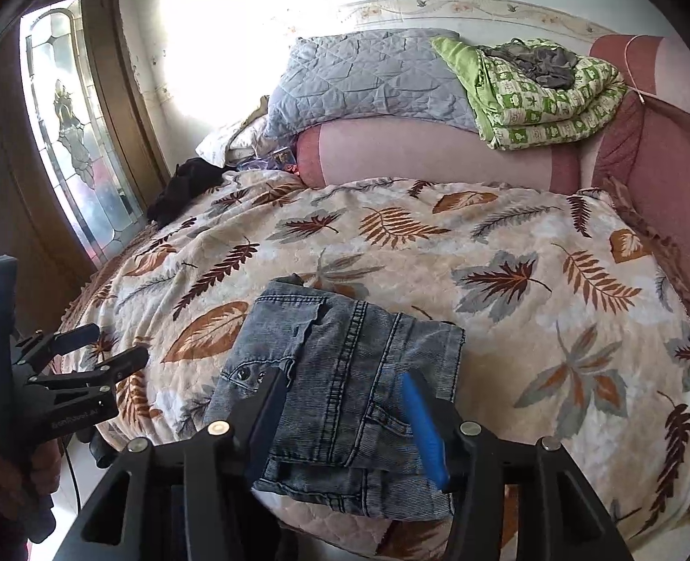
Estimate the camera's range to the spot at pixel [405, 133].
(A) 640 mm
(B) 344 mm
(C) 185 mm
A
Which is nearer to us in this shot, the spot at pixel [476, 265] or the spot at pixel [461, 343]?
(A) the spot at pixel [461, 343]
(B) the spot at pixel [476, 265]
A
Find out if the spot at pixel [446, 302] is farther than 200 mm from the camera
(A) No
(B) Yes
B
